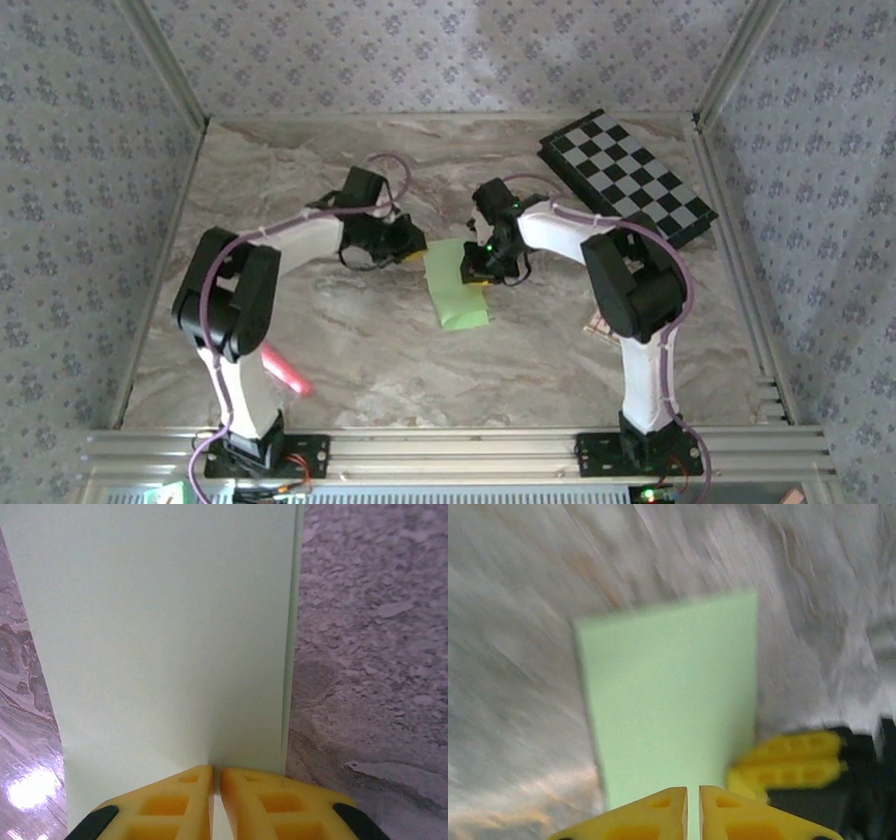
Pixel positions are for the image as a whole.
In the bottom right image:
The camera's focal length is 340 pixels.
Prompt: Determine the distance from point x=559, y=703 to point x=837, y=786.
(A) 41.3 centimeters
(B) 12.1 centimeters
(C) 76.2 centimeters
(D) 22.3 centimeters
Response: B

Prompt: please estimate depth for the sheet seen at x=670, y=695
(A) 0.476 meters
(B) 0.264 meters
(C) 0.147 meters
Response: C

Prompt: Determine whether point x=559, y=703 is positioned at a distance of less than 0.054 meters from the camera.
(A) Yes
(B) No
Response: B

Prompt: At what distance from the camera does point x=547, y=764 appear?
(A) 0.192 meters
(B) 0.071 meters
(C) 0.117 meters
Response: C

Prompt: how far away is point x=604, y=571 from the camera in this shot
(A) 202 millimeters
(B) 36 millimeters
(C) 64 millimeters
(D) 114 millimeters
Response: D

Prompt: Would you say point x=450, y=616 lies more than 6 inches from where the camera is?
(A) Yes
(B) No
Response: B

